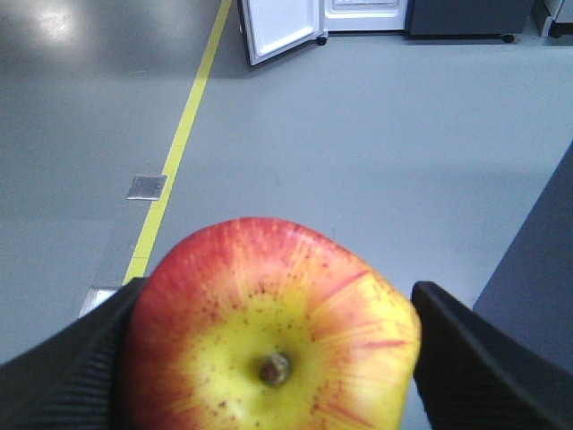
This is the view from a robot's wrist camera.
Tell me if point (327, 176) is nearer to the camera than 0.88 m. Return a boolean.
False
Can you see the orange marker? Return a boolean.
False
Find the apple and give the pixel.
(269, 296)
If I'm looking through this camera, how far away is point (226, 125)? Use a full sentence.
The camera is separated from point (226, 125) by 1.76 m.
